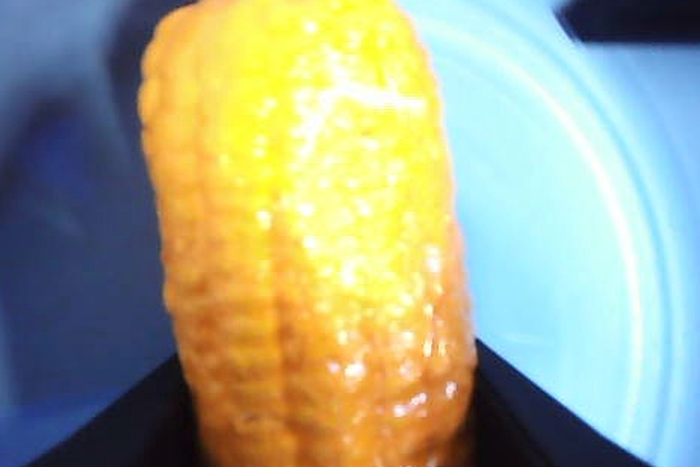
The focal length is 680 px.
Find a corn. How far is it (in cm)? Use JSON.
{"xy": [310, 277], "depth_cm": 9.4}
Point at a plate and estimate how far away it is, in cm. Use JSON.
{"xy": [597, 248], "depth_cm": 18.9}
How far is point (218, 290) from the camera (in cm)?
9.6
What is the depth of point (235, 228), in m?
0.09
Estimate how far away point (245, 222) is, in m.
0.09
